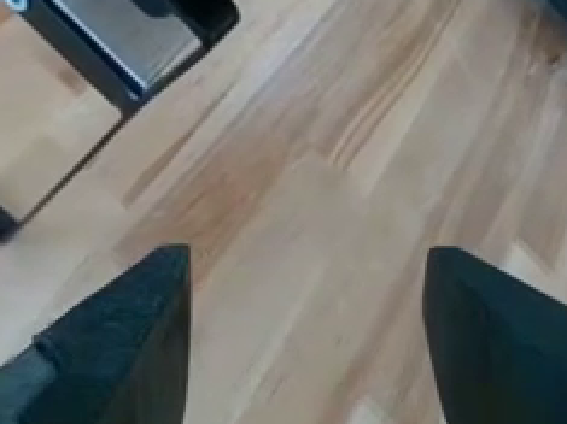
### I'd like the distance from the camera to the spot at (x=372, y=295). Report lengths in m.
Approx. 0.382 m.

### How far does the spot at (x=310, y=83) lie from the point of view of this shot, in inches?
Approx. 15.9 in.

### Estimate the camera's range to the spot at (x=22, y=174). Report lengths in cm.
Approx. 30.2 cm.

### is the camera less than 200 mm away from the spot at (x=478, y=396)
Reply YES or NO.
YES.

